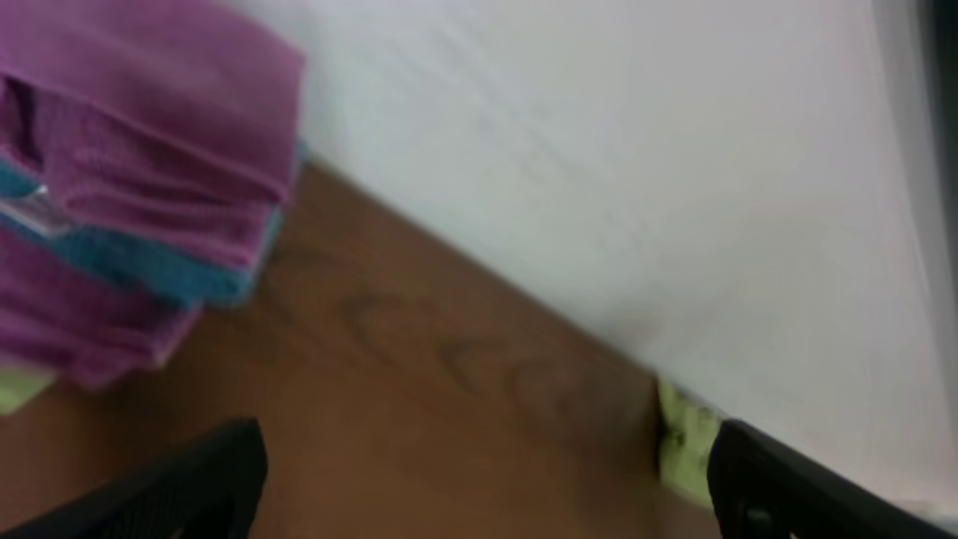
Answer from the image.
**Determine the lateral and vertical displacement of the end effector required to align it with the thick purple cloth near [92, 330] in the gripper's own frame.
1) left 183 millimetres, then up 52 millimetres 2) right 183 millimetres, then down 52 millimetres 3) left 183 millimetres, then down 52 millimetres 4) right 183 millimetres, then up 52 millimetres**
3)

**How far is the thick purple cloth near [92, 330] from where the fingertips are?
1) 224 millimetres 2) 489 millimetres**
1)

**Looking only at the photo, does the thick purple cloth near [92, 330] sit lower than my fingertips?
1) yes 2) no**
2)

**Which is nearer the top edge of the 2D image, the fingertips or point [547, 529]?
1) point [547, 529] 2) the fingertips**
2)

